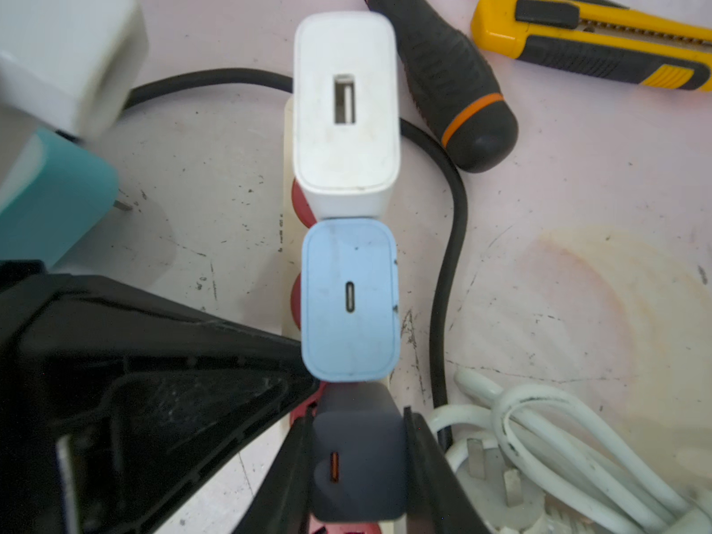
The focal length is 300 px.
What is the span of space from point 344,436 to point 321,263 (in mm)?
45

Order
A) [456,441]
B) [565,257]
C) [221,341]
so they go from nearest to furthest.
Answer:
1. [221,341]
2. [456,441]
3. [565,257]

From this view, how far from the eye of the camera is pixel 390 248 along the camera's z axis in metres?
0.087

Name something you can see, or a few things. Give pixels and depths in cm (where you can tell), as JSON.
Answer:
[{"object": "coiled white cord", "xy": [555, 443]}, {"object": "black cable", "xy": [449, 259]}, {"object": "screwdriver", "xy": [449, 88], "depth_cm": 14.0}, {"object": "yellow utility knife", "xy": [614, 46], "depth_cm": 15.4}]

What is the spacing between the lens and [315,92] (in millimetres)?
77

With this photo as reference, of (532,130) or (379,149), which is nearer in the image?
(379,149)

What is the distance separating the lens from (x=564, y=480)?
12.3 centimetres

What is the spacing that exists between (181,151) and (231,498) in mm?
172

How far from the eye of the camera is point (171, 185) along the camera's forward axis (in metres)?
0.165

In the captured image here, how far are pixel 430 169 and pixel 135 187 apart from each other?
0.164 metres

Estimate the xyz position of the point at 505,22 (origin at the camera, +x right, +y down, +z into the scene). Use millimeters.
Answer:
(79, -121, 156)

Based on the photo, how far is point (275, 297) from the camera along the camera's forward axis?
6.22 inches

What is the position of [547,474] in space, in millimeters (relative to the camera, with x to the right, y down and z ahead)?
(76, 76, 120)

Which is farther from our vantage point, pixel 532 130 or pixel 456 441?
pixel 532 130

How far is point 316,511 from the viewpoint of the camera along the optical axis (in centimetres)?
7.9

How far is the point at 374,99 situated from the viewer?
7.7cm

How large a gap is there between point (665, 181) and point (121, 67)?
0.801ft

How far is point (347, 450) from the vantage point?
8.4cm
